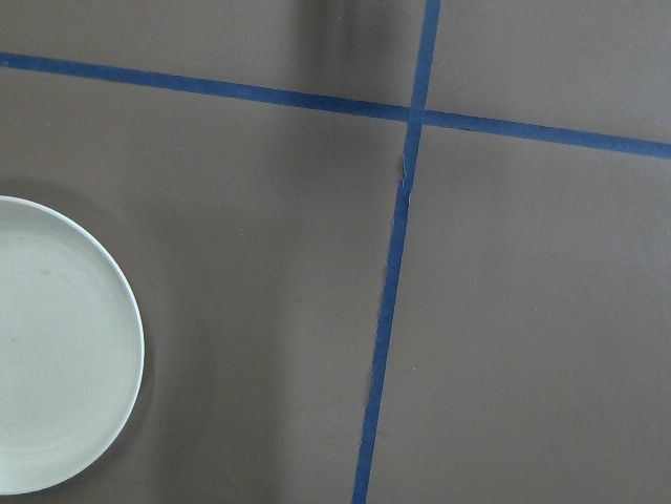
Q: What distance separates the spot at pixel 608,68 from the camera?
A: Roughly 33.2 centimeters
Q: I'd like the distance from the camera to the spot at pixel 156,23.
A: Roughly 33.5 centimeters
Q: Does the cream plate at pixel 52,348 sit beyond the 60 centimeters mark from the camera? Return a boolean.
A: False
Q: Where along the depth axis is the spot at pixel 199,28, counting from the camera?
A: Roughly 33.5 centimeters
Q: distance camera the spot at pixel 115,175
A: Roughly 34.2 centimeters
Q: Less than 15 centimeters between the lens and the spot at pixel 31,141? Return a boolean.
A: False
